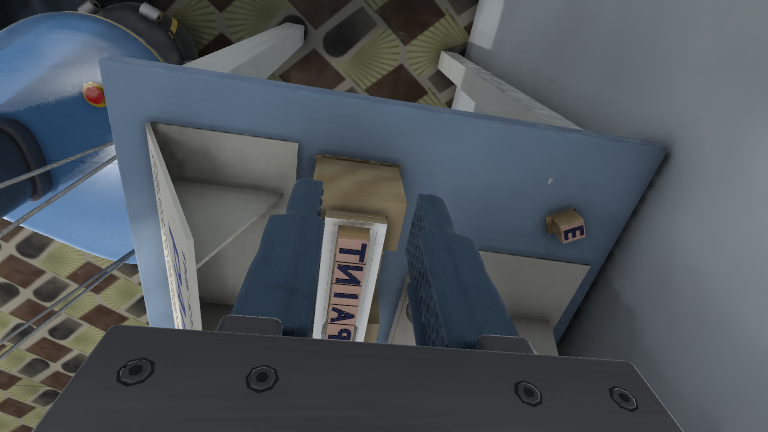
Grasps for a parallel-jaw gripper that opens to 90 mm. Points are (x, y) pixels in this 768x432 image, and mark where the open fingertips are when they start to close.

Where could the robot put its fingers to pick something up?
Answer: [[527, 228], [598, 218]]

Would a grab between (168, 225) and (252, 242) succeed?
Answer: Yes

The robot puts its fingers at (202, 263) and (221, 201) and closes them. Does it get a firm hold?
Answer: No

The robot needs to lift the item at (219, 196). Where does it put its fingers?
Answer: [[183, 254], [243, 257]]

